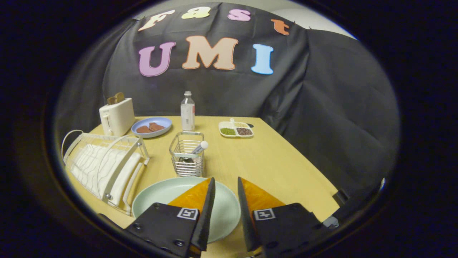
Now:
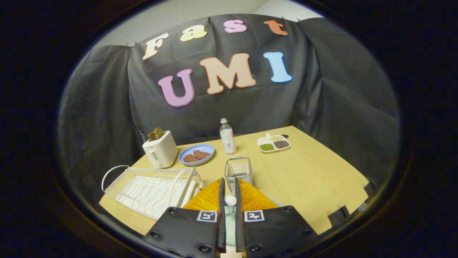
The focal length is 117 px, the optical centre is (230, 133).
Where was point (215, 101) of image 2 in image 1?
[188, 77]
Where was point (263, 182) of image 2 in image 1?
[216, 167]
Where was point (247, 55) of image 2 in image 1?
[236, 41]
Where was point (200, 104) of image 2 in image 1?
[172, 78]
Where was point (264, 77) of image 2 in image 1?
[245, 65]
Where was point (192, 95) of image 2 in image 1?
[166, 67]
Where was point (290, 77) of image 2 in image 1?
[271, 71]
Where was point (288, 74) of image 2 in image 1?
[270, 68]
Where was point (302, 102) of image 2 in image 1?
[276, 98]
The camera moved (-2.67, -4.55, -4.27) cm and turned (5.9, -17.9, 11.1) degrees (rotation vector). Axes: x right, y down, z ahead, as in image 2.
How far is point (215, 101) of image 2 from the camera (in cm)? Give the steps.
Match in image 1: (188, 77)
Lens distortion: too large to triangulate
Estimated depth ≈ 80.8 cm
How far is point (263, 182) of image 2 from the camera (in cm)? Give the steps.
Match in image 1: (216, 167)
Lens distortion: too large to triangulate
Estimated depth ≈ 35.9 cm
